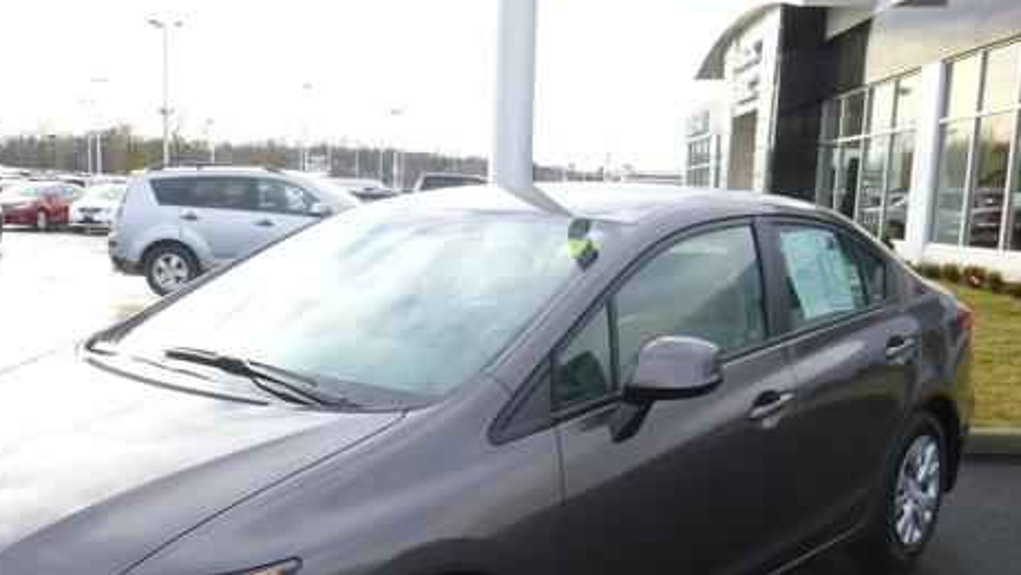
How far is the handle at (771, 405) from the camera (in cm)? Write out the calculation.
Edges: (749, 410), (794, 399)
Actual span ≈ 13.1 cm
Apparent span = √((794 - 749)² + (410 - 399)²) = 46 px
Focal length ≈ 1020 px
Depth = focal length × actual span / apparent span = 1020 × 13.1 / 46 = 290.5 cm
